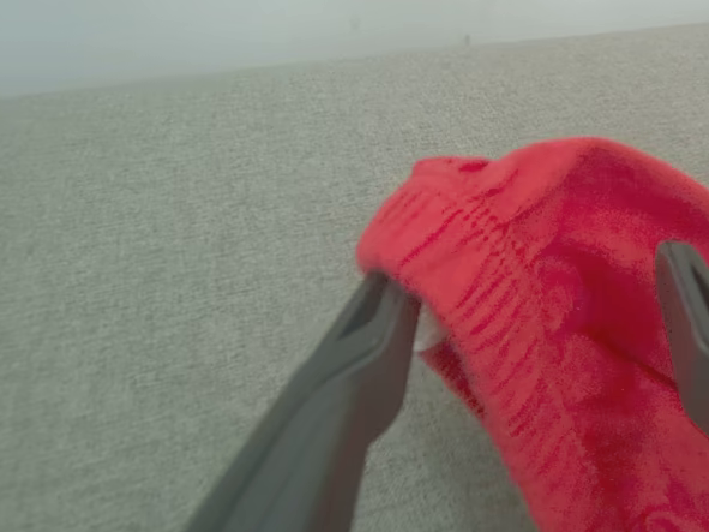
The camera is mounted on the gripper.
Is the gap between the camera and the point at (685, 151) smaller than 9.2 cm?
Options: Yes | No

No

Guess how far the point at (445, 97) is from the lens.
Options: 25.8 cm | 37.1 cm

25.8 cm

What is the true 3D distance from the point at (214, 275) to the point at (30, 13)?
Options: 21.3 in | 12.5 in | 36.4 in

12.5 in

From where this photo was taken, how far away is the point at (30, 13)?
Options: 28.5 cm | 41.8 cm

41.8 cm

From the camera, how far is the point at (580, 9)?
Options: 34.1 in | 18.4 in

18.4 in

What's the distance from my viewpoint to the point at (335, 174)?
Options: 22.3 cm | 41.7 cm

22.3 cm

